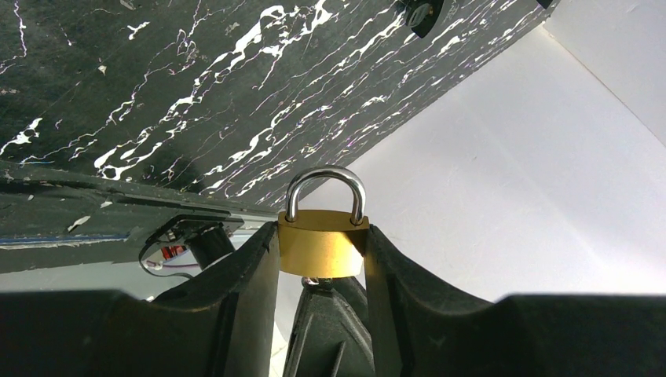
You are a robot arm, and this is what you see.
Q1. Printing this photo line by line beginning at the top, would the silver shackle start printing later than the brass padlock?
A1. no

Q2. A caption banner slides in from one edge of the photo. From which edge, bottom or top, must it come to cover the brass padlock before the silver shackle?
A2. bottom

